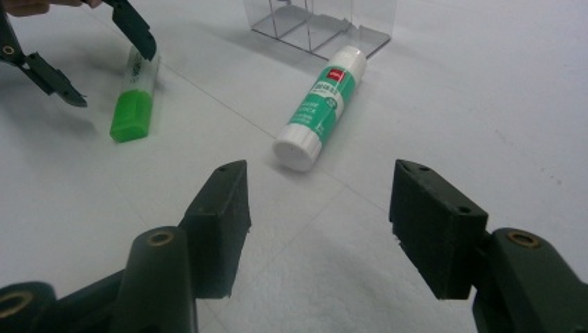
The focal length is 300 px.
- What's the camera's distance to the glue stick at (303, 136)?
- 6 inches
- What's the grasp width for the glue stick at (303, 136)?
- 1 inch
